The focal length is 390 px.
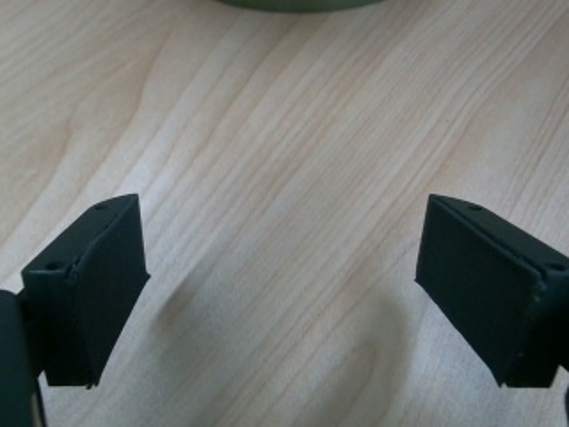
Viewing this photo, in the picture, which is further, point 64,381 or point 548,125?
point 548,125

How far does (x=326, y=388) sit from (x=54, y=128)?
13.0 cm

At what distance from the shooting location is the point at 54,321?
0.064 meters

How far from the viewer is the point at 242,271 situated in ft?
0.387

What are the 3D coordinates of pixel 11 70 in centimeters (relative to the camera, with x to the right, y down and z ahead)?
(-11.4, -6.0, 15.0)

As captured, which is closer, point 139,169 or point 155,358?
point 155,358

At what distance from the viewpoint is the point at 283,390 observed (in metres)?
0.104

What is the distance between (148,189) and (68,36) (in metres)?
0.090

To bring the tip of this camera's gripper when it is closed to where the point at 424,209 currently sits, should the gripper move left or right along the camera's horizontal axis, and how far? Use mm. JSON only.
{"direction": "right", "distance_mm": 46}

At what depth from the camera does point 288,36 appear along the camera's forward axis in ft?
0.539

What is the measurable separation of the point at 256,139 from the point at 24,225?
0.084 m

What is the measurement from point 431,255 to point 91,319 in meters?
0.076

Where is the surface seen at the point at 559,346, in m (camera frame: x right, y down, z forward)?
(0.047, 0.023, 0.070)

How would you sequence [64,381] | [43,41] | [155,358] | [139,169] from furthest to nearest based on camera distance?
[43,41]
[139,169]
[155,358]
[64,381]

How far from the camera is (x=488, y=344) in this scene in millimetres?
78

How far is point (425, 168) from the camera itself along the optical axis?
138 mm

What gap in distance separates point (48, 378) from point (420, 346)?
92 mm

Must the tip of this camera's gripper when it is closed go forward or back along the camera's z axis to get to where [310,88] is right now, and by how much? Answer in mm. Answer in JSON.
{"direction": "forward", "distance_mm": 38}

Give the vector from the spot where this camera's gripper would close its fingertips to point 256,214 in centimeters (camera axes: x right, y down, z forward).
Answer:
(-0.9, -0.7, 1.3)

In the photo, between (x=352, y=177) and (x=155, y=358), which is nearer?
(x=155, y=358)

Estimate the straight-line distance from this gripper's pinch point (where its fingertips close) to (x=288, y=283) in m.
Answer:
0.014

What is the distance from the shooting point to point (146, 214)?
12.5 cm

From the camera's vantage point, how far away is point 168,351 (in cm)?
10.6

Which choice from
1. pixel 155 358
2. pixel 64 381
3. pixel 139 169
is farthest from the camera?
pixel 139 169

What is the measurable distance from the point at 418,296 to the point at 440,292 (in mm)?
25

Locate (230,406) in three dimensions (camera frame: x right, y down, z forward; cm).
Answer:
(-1.5, 5.1, 10.1)

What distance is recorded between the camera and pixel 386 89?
0.503 ft
